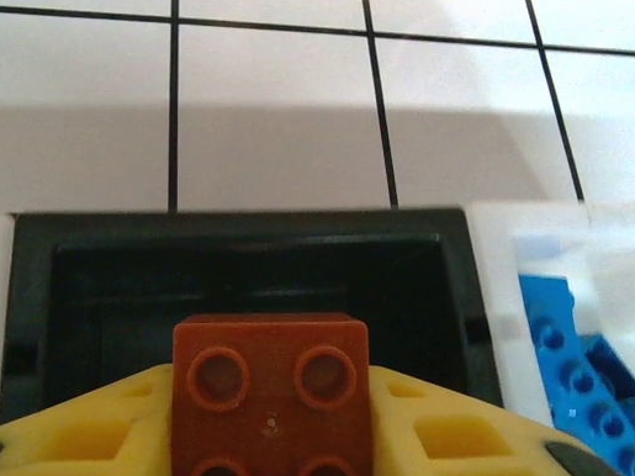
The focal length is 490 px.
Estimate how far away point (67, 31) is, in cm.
22.4
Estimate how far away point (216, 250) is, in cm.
12.6
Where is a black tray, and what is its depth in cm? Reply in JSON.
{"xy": [104, 285], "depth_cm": 14.4}
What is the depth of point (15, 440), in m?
0.065
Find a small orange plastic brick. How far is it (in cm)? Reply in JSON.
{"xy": [270, 419], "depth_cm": 7.6}
